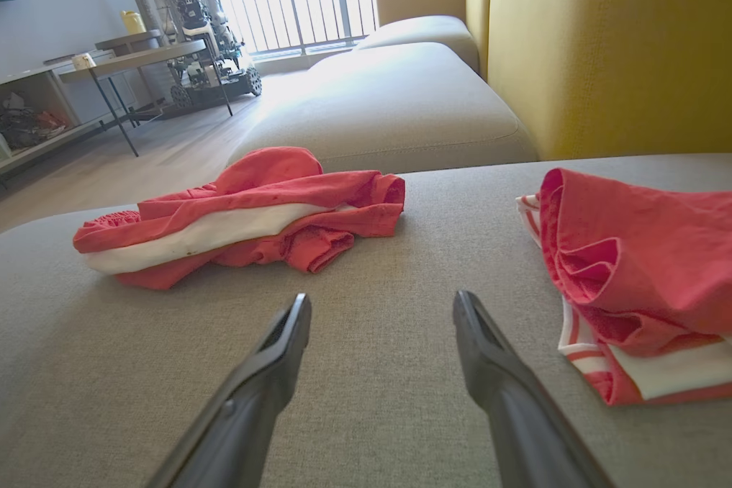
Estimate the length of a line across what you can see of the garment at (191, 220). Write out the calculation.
Physical span ≈ 26.0 cm
Edge pixels: (76, 234), (403, 197)
Apparent span = sqrt((403 - 76)^2 + (234 - 197)^2) = 329 px
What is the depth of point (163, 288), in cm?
26.5
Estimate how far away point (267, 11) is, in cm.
297.9
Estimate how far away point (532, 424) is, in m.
0.07
